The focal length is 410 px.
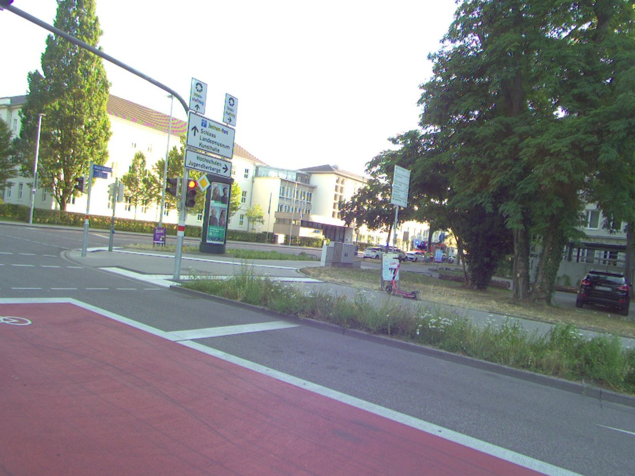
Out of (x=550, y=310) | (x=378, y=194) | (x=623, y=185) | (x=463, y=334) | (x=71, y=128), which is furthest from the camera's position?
(x=71, y=128)

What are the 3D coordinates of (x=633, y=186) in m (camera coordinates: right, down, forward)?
(9.56, -1.50, 12.25)

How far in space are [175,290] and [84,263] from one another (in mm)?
5623

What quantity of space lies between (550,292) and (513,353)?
9.84 metres

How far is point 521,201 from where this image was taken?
14116mm

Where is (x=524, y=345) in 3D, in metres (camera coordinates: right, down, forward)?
(3.45, 1.72, 6.72)

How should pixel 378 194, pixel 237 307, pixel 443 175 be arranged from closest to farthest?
pixel 237 307 < pixel 443 175 < pixel 378 194

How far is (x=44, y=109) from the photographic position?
3770cm

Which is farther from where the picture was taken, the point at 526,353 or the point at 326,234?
the point at 326,234

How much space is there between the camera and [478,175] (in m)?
15.4

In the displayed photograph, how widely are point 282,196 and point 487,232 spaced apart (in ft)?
192

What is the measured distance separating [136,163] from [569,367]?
47650 millimetres

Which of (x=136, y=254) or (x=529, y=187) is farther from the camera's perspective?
(x=136, y=254)

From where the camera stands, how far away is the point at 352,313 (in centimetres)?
824

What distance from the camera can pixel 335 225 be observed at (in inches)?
2793

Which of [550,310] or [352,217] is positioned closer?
[550,310]

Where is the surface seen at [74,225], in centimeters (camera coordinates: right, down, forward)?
(-2167, -104, 3777)

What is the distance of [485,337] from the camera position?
23.5 feet

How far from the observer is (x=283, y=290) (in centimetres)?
975

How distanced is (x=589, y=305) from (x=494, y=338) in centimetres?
1527

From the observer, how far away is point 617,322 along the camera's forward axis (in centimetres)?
1281

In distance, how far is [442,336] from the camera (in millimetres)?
7478

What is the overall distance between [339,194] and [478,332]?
72.9m
